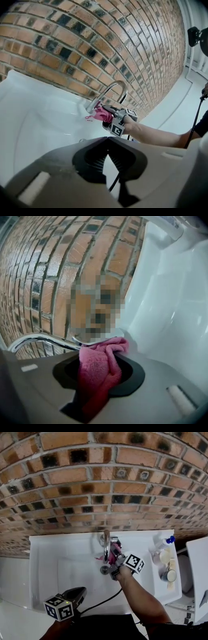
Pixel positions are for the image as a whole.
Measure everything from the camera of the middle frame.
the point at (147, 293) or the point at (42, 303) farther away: the point at (42, 303)
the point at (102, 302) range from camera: 0.15 m
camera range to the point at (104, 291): 0.16 m
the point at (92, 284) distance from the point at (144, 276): 0.13 m
